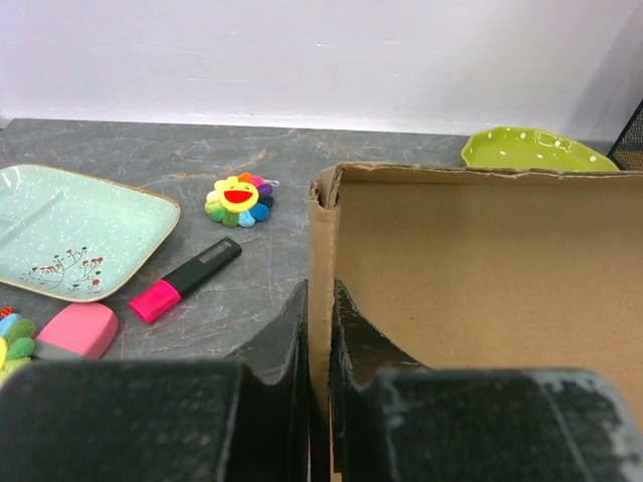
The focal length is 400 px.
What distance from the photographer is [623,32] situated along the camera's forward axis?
1.593 ft

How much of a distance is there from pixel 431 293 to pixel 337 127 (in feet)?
1.417

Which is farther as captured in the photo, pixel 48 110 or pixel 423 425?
pixel 48 110

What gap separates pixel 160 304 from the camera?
31.7cm

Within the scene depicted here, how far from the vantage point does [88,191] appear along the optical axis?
39.8cm

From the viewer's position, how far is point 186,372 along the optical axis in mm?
35

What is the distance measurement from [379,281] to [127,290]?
267 mm

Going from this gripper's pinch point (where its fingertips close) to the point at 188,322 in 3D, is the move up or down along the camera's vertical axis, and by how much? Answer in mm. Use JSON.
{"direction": "down", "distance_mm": 47}

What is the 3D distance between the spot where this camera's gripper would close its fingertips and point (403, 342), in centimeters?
4.0

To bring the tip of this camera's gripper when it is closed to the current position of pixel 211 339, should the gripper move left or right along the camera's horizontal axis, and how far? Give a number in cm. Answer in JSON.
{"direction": "left", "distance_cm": 9.0}

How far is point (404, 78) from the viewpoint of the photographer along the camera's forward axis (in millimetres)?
521

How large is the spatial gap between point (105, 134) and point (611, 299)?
1.836 ft

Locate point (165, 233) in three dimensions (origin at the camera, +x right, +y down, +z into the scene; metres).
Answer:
(-0.145, -0.008, 0.353)

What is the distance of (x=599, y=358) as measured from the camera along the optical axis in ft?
0.553

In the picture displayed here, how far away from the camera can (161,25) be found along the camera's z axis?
1.535ft

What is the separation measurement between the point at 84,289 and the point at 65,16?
0.351 m

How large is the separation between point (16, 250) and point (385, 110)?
1.499 ft

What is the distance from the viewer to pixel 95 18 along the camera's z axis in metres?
0.461

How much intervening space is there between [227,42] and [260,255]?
0.942ft

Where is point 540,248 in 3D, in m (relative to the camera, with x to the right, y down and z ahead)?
(0.090, 0.003, 0.166)

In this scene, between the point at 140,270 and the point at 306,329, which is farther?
the point at 140,270

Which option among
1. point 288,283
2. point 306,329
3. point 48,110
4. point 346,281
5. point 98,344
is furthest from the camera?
point 48,110

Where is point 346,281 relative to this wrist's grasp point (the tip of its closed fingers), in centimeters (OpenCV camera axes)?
(0.9, -0.3, 0.5)

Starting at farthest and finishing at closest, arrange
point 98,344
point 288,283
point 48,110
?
point 48,110, point 288,283, point 98,344

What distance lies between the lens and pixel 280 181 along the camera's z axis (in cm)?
45.8

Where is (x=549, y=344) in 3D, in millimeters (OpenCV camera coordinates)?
(94, 44, 166)

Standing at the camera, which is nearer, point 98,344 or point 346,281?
point 346,281
